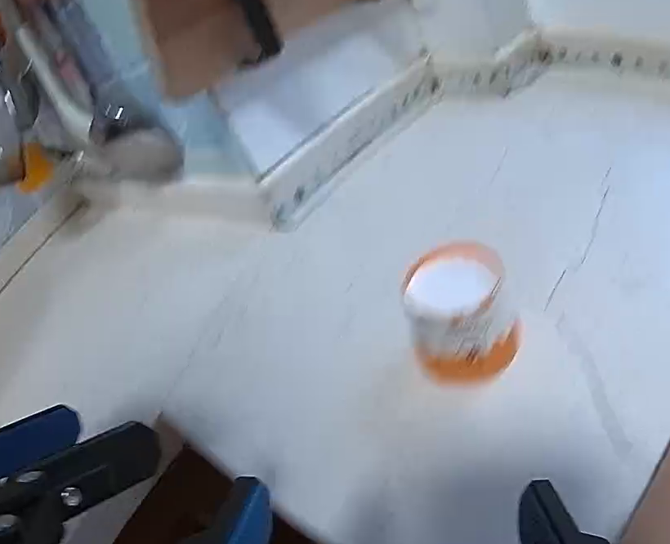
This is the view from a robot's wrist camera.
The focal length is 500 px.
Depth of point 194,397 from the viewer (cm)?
About 34.3cm
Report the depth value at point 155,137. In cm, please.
About 47.3cm
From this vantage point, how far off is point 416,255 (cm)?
About 35.9cm
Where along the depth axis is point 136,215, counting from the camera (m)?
About 0.640m
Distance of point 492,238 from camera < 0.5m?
Yep
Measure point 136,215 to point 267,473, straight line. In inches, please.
About 18.6in
